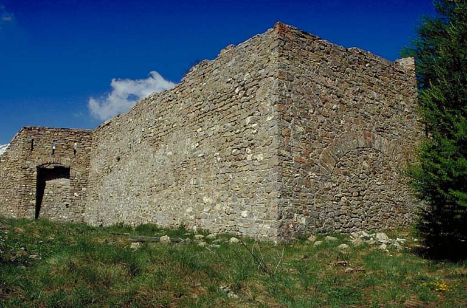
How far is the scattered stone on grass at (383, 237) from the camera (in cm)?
886.7
